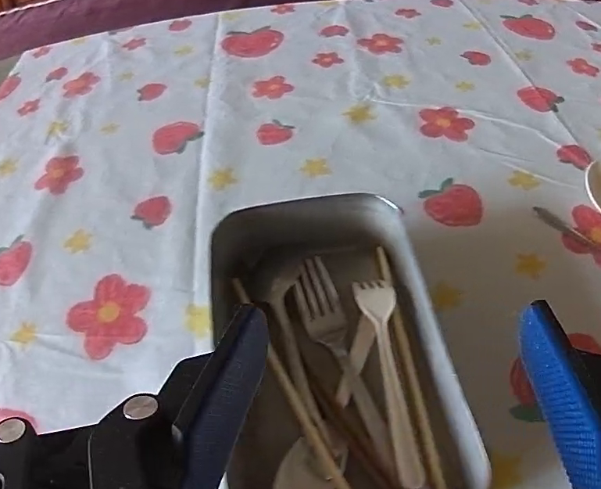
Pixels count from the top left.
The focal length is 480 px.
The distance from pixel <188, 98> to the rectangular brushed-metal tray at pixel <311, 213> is 0.257 m.
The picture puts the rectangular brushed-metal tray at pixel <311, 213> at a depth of 0.318 m.
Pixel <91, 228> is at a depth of 0.387 m.
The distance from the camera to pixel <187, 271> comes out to 0.352 m.
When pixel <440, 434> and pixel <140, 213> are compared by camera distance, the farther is pixel <140, 213>.
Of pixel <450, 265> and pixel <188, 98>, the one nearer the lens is pixel <450, 265>.
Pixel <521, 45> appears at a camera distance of 0.529 m.
